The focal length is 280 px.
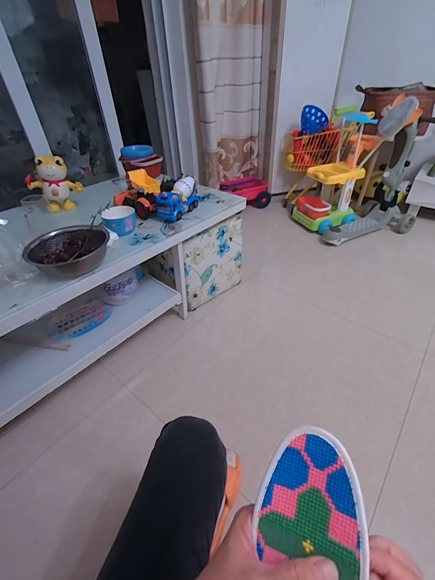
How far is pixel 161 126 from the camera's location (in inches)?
76.92

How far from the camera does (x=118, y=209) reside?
3.029 feet

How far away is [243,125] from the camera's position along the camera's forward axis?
2.035m

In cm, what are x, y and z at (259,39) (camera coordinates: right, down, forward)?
(27.3, -161.0, 180.4)

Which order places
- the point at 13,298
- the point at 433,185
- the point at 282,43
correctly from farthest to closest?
1. the point at 433,185
2. the point at 282,43
3. the point at 13,298

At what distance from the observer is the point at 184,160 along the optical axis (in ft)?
6.529

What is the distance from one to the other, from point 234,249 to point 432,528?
1.066 m

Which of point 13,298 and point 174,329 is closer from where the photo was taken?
point 13,298

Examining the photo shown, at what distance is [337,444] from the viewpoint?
0.201 m

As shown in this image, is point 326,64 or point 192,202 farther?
point 326,64

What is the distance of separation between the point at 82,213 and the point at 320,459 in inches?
50.65

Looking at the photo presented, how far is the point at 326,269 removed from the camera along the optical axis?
1.571 meters

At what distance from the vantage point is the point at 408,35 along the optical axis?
173.5 centimetres

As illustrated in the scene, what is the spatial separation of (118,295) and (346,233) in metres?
1.377

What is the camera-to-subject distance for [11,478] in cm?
77.9

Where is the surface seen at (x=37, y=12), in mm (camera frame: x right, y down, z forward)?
(-1032, -1592, 1607)

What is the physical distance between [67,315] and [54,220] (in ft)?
1.139

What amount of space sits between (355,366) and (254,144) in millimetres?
1803

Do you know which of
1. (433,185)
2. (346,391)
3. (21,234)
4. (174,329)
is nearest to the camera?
(21,234)

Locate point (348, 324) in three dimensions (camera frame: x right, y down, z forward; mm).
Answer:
(554, 147, 1187)

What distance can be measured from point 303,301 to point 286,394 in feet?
1.592

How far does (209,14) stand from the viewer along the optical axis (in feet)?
4.794

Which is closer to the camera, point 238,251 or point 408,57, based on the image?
point 238,251
